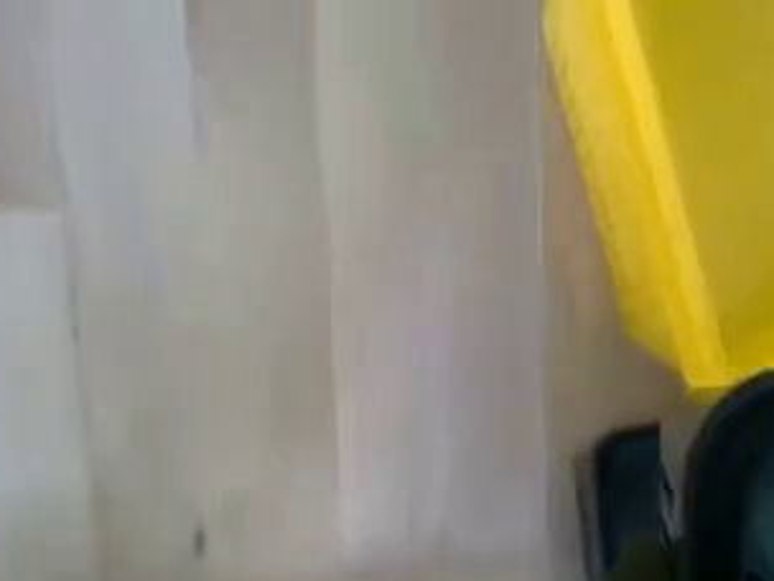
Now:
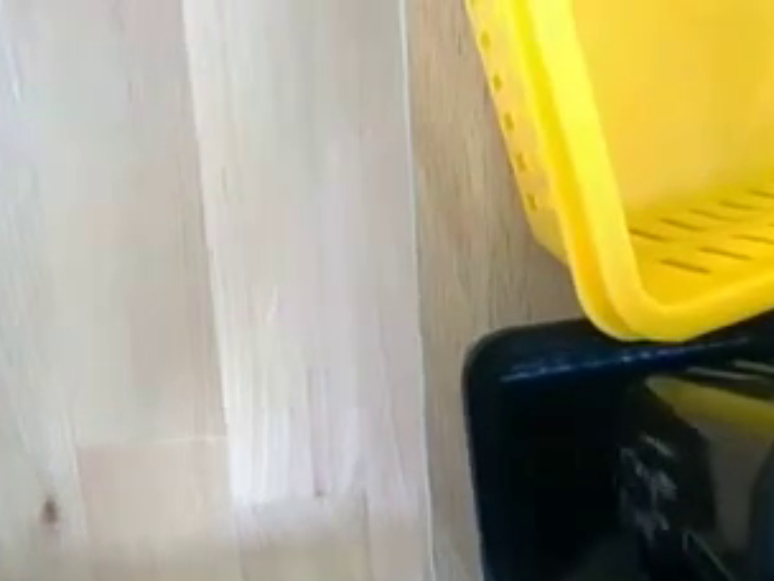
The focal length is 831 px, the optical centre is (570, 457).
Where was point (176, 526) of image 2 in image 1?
[298, 555]
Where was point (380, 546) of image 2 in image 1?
[458, 576]
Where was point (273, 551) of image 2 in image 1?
[374, 577]
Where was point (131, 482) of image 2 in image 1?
[263, 519]
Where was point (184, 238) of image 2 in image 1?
[314, 322]
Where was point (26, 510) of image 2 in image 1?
[181, 540]
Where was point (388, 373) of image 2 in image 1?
[469, 431]
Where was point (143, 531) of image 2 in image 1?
[271, 559]
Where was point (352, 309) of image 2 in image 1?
[442, 379]
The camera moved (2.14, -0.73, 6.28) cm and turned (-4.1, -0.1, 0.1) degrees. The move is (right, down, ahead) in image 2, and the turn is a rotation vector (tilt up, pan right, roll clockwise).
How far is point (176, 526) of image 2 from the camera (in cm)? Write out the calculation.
Match in image 1: (298, 555)
Lens distortion: small
Corrected for the turn = (298, 555) rotated by (4.1, 0.1, -0.1) degrees = (301, 496)
Shift in x = 301 − 176 = 125 px
Pixels from centre = 301 − 570 = -269 px
Depth = (focal length × move right − pixels from centre × move ahead) ÷ shift = (831 × 2.14 − (-269) × 6.28) ÷ 125 = (1778.34 − (-1689.32)) ÷ 125 = 3467.66 ÷ 125 = 27.7 cm
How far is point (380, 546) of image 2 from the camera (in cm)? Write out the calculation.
Match in image 1: (458, 576)
Lens distortion: small
Corrected for the turn = (458, 576) rotated by (4.1, 0.1, -0.1) degrees = (460, 516)
Shift in x = 460 − 380 = 80 px
Pixels from centre = 460 − 570 = -110 px
Depth = (focal length × move right − pixels from centre × move ahead) ÷ shift = (831 × 2.14 − (-110) × 6.28) ÷ 80 = (1778.34 − (-690.8)) ÷ 80 = 2469.14 ÷ 80 = 30.9 cm
